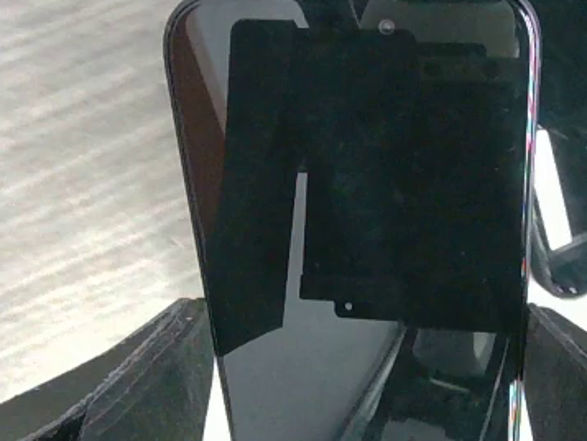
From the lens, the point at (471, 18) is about 11.5 cm away.
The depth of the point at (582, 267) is 24.0 cm.
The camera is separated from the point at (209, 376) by 14.2 cm.
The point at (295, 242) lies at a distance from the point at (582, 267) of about 15.4 cm.
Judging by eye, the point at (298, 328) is 14.2 cm from the camera.
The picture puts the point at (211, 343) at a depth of 14.4 cm.
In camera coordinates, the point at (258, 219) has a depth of 13.6 cm.
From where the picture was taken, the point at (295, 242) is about 13.6 cm away.
